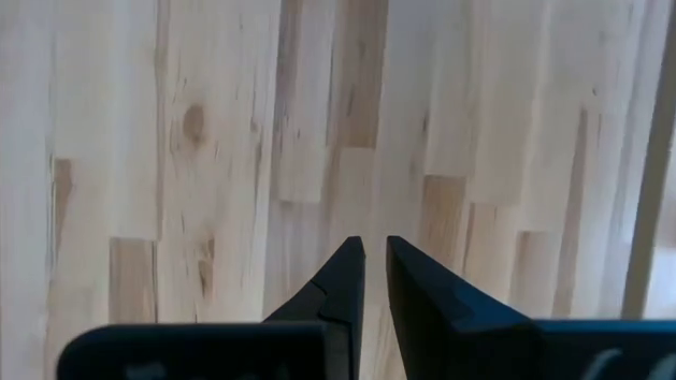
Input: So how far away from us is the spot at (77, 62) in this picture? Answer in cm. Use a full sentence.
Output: Seen from the camera, the spot at (77, 62) lies at a depth of 28.3 centimetres.
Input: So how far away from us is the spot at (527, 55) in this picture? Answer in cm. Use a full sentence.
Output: Seen from the camera, the spot at (527, 55) lies at a depth of 29.4 centimetres.
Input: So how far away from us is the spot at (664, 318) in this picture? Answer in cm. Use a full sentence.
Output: Seen from the camera, the spot at (664, 318) lies at a depth of 32.3 centimetres.
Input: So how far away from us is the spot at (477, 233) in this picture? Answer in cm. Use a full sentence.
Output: Seen from the camera, the spot at (477, 233) lies at a depth of 30.8 centimetres.
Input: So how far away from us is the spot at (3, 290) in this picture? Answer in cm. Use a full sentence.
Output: Seen from the camera, the spot at (3, 290) lies at a depth of 29.8 centimetres.
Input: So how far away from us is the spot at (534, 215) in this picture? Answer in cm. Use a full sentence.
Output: Seen from the camera, the spot at (534, 215) lies at a depth of 30.9 centimetres.
